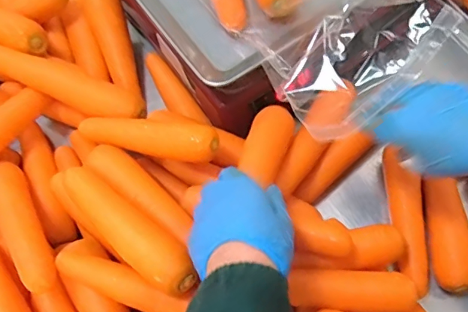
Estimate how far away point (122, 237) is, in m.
0.42
